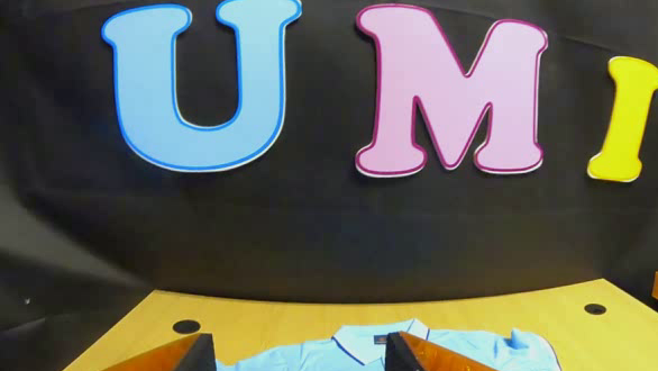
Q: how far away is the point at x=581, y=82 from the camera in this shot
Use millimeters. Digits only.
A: 536
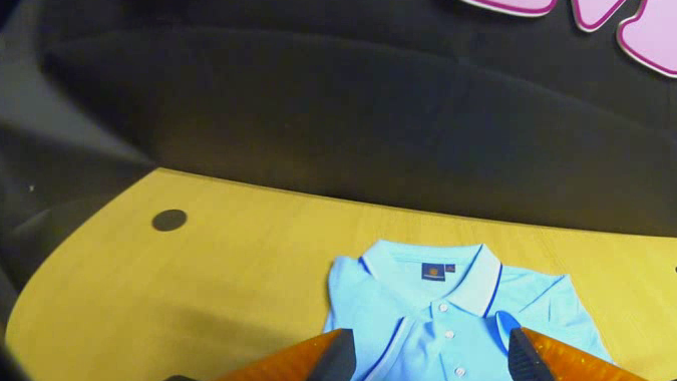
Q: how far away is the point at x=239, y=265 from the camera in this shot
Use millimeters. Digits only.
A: 354
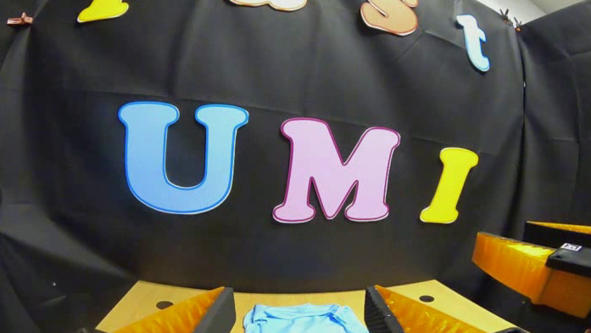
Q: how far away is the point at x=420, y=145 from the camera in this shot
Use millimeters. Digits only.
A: 780
